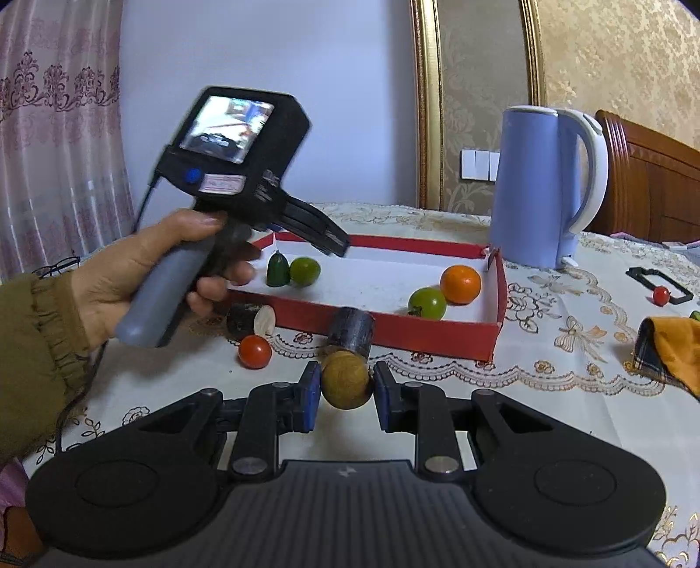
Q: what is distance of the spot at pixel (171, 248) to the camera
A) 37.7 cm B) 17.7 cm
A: B
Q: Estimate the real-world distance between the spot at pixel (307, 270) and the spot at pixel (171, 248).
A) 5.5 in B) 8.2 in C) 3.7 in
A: B
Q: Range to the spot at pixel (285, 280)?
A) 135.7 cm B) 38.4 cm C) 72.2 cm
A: B
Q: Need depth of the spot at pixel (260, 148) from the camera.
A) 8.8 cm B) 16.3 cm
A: B
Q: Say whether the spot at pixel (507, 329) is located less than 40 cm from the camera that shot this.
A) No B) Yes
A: B
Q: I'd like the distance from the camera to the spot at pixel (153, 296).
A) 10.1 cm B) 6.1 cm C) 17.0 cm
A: C
